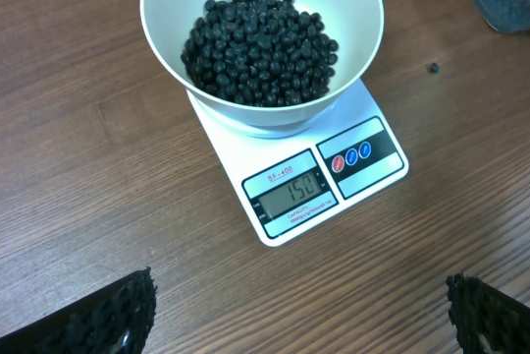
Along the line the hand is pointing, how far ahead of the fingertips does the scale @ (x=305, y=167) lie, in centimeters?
Roughly 18.3 cm ahead of the tips.

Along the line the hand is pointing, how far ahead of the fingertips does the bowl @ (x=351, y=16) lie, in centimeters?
Roughly 22.7 cm ahead of the tips.

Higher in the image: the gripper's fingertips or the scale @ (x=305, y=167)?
The scale @ (x=305, y=167) is higher in the image.

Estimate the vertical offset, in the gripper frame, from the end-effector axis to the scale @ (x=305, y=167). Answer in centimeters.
The gripper should go 4.2 cm down.

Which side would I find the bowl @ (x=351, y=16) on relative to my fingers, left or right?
Right, as far as I can tell.

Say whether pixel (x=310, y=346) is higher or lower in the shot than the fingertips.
In the shot, pixel (x=310, y=346) appears lower than the fingertips.

